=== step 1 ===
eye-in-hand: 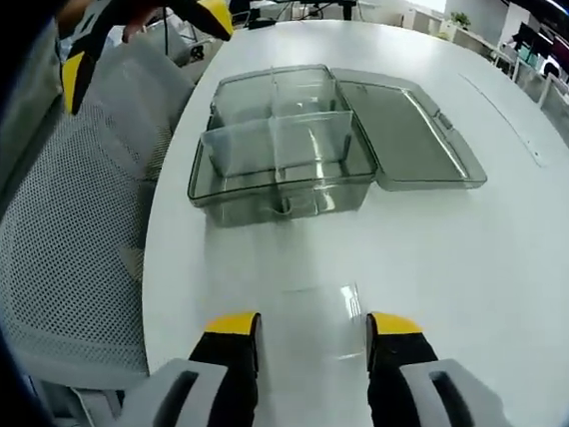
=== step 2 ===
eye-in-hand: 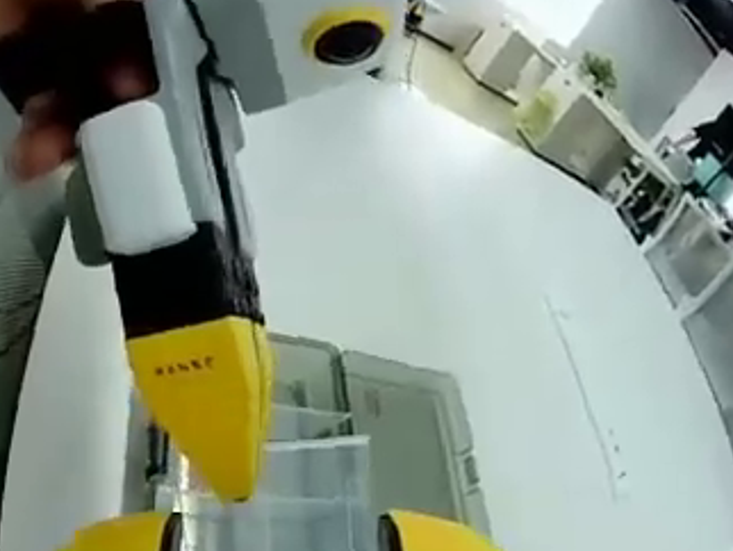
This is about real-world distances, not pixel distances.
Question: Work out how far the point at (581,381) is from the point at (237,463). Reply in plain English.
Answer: The actual distance between the point at (581,381) and the point at (237,463) is close to 550 mm.

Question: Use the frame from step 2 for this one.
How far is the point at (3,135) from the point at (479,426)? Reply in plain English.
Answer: Measured in 3D, the distance from the point at (3,135) to the point at (479,426) is 445 mm.

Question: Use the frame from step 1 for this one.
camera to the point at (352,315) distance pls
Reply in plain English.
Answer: Relative to the camera, the point at (352,315) sits at a depth of 119 mm.

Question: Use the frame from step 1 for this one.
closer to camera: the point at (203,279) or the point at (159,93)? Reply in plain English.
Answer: Comparing the point at (203,279) and the point at (159,93), the smaller distance from the camera belongs to the point at (203,279).

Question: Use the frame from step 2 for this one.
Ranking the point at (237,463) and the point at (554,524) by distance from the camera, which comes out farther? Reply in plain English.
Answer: Between the point at (554,524) and the point at (237,463), the one that lies farther from the camera is the point at (554,524).

